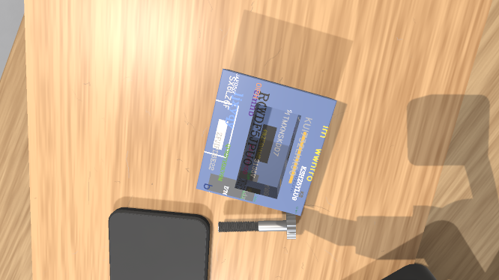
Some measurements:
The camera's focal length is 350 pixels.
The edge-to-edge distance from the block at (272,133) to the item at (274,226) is 0.2 inches.
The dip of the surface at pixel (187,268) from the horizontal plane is 0°.
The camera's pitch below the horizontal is 79°.
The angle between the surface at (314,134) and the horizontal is 0°.
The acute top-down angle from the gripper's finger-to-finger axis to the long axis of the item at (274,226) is 2°.
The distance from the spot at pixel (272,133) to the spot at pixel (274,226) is 2.6 inches.
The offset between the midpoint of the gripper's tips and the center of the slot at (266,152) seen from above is 1.0 inches.
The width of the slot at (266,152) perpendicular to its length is 1.1 inches.
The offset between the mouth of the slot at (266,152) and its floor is 0.9 inches.
